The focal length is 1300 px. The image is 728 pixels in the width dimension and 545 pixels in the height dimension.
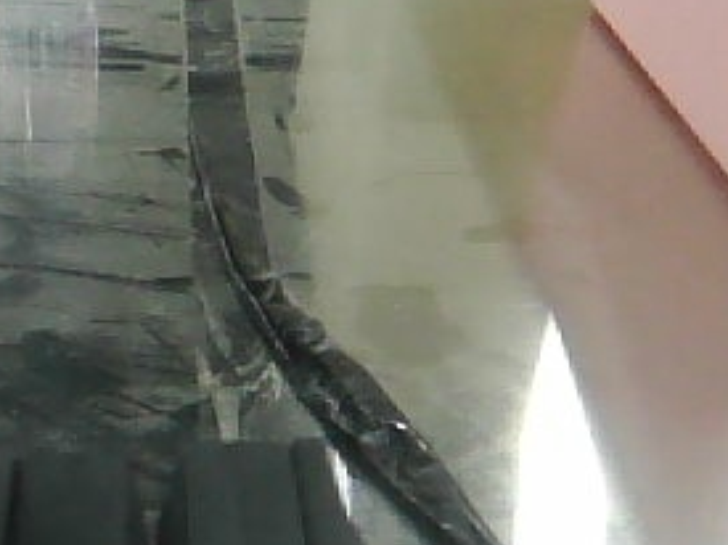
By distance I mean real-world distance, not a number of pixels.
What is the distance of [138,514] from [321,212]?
210mm

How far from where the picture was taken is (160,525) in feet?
0.30

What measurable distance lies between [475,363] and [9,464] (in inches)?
6.53

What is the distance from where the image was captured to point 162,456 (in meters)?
0.22

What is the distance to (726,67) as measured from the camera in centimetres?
32.9

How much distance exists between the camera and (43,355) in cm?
24.3

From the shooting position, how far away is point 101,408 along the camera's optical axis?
232mm

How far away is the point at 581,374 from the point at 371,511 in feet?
0.19

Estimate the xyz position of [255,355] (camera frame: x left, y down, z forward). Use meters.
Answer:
(0.021, 0.016, 0.251)

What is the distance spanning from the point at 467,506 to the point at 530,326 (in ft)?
0.19

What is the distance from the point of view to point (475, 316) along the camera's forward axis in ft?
0.89

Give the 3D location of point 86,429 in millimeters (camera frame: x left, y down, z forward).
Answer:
(48, 28, 226)

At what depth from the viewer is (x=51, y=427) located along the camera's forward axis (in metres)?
0.23

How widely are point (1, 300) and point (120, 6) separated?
17.1 centimetres

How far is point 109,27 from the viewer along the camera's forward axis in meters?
0.39

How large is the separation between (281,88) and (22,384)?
14.9cm

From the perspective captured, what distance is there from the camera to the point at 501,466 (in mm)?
232

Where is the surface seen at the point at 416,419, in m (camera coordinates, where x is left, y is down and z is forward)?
(-0.009, 0.026, 0.241)
